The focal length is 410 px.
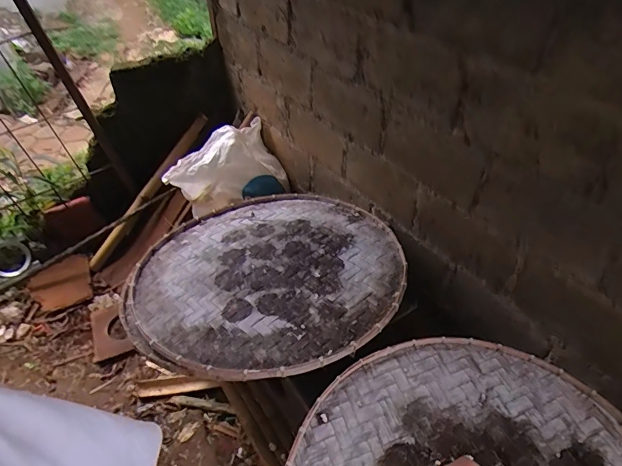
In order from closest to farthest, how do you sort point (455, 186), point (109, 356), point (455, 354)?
point (455, 354)
point (455, 186)
point (109, 356)

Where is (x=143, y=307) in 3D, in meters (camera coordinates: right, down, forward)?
(-0.396, 0.177, 0.961)

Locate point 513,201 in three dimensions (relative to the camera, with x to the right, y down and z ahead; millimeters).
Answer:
(446, -70, 897)

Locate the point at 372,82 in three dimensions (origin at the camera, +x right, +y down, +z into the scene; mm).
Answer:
(162, -394, 1064)

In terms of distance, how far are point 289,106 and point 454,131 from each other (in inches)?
26.02

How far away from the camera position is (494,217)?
95.5cm

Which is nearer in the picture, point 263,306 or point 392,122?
point 263,306

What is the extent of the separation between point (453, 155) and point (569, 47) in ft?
1.109

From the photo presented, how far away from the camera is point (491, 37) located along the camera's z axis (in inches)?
30.11

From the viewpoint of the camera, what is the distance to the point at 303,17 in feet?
3.910

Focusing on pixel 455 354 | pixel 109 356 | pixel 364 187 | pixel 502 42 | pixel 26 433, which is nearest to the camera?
pixel 26 433

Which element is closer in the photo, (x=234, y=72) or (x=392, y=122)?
(x=392, y=122)

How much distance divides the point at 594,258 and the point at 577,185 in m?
0.152

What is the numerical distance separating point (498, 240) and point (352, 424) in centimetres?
55.1

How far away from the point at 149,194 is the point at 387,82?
1.182 meters

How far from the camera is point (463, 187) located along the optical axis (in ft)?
3.251

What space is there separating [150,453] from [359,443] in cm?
49.2

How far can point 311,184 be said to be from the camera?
1.571 meters

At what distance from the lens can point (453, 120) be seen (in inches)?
36.27

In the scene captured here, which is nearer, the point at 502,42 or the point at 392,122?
the point at 502,42

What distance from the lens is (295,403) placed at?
3.295ft

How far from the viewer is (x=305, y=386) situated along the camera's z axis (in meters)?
1.005

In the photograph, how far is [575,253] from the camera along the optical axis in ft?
2.706
